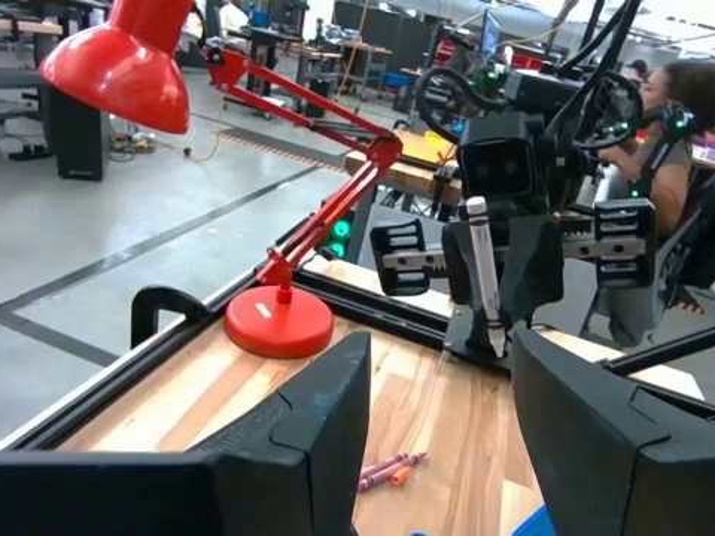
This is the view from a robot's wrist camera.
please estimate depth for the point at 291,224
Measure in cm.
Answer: About 344.5 centimeters.
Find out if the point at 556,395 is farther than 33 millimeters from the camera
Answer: yes
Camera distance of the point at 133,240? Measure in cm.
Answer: Depth: 279.7 centimeters.
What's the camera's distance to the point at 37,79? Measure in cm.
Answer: Roughly 350.5 centimeters.
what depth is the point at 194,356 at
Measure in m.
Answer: Looks like 0.606 meters.
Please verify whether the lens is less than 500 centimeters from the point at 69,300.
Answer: yes
